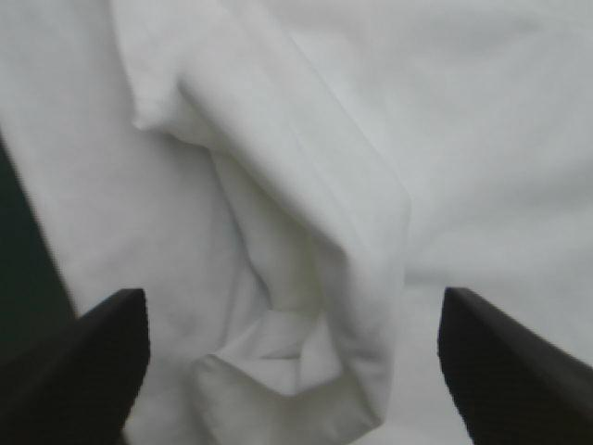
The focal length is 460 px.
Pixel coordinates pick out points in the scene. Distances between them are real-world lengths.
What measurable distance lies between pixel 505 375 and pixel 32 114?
0.634 feet

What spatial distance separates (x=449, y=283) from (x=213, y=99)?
0.13m

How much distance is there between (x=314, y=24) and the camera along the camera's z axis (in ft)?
0.63

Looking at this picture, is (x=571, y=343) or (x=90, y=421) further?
(x=571, y=343)

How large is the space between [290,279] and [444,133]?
0.09 metres

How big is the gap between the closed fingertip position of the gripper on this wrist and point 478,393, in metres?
0.04

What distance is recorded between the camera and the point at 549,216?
0.20 m

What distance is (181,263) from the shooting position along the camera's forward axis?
0.20 metres

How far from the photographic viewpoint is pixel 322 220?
14.5 centimetres

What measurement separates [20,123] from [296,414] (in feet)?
0.52

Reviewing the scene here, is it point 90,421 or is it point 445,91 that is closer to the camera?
point 90,421

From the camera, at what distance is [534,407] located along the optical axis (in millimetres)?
78

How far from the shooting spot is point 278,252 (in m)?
0.18

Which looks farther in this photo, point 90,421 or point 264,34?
point 264,34

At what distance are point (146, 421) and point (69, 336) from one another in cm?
12.8

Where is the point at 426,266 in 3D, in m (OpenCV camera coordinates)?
(0.058, 0.029, 0.199)

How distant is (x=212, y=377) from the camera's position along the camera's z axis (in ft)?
0.56

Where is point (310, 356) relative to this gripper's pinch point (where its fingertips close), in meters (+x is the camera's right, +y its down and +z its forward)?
(0.005, 0.022, 0.037)

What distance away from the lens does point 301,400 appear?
16.5 centimetres

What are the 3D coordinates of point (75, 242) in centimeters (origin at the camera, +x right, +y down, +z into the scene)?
(-9.0, 1.8, 19.2)

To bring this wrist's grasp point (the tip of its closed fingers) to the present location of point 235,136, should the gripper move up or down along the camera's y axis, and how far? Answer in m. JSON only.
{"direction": "up", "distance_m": 0.052}

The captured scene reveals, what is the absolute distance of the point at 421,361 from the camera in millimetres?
201

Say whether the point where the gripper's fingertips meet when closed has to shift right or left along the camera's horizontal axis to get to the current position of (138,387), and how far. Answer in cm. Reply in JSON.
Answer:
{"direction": "left", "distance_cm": 4.0}

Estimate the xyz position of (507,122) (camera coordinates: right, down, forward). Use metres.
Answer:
(0.091, -0.033, 0.196)

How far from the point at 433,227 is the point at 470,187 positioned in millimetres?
23
